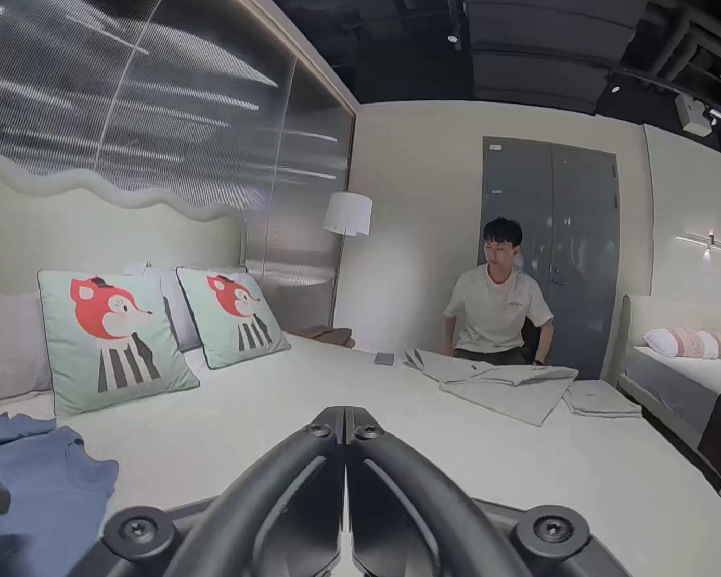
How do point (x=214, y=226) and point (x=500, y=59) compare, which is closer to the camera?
Point (x=214, y=226)
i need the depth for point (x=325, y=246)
2.72 m
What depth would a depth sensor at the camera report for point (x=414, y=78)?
2.75 m
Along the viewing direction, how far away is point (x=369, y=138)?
2.96 m
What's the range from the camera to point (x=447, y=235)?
2.70 m
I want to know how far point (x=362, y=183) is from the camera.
2.98 m
